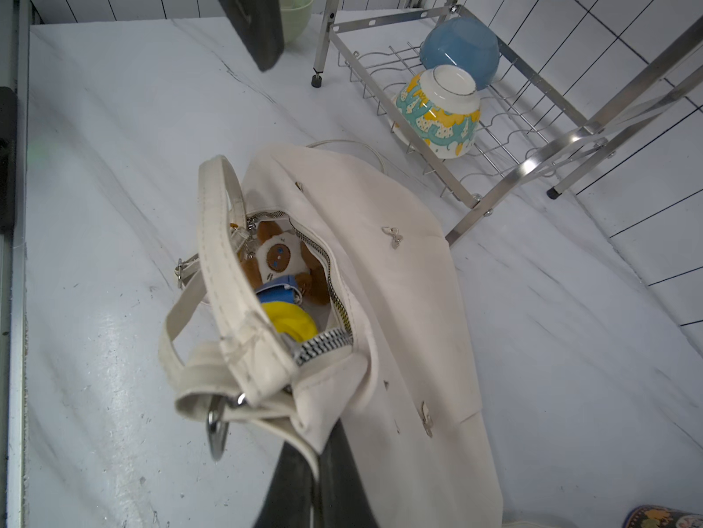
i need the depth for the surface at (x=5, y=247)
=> 25.3 centimeters
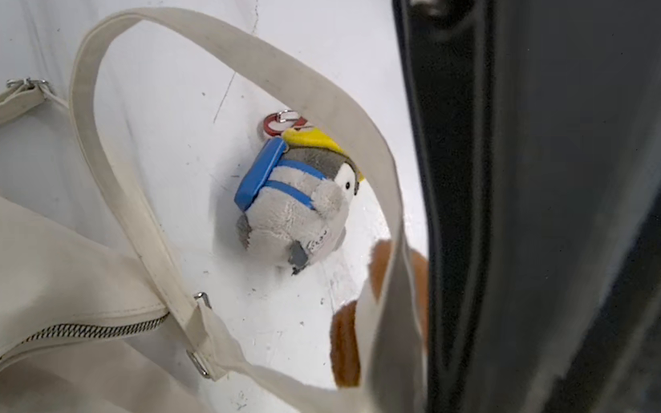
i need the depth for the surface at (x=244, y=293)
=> 32.3 centimeters
